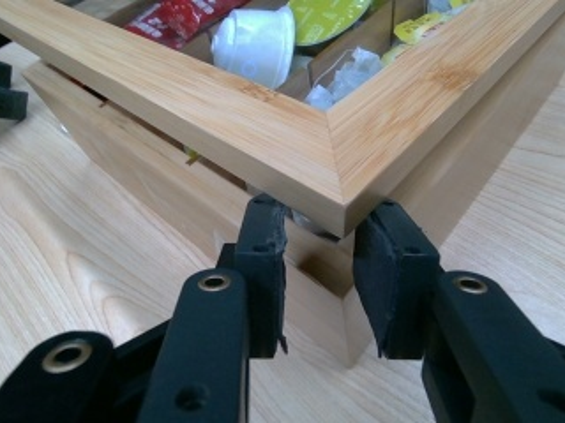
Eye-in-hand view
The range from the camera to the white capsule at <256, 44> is 7 inches.
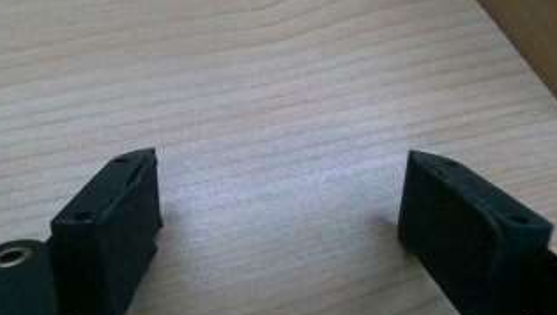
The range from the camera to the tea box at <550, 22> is 5 inches.
